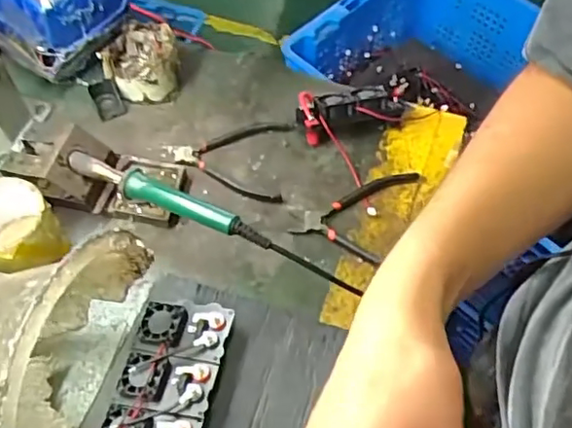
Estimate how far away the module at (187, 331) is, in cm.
57.8
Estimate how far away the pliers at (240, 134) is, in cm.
70.2
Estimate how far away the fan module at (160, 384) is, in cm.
55.0
